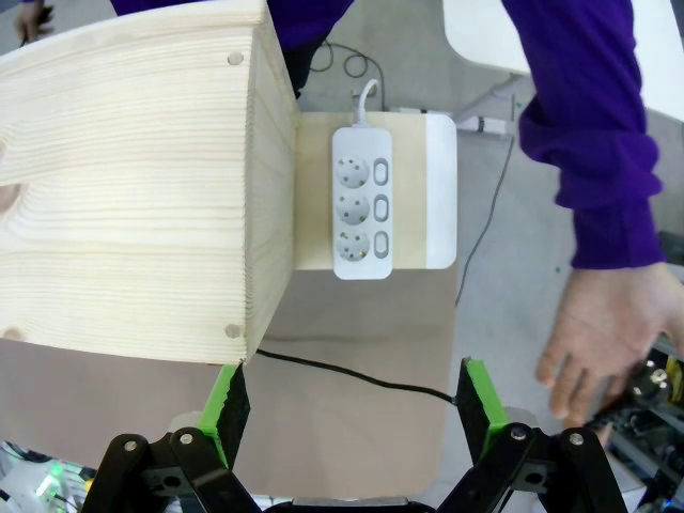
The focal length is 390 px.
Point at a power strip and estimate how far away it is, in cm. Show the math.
Location: (361, 146)
Opposite edges: (362, 121), (362, 279)
Apparent size = 279 - 121 = 158 px
Actual size ~ 18.3 cm
Distance = focal length * actual size / apparent size = 390 * 18.3 / 158 = 45.2 cm
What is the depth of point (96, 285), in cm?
18.8
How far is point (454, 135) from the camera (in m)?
0.47
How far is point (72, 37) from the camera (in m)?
0.16
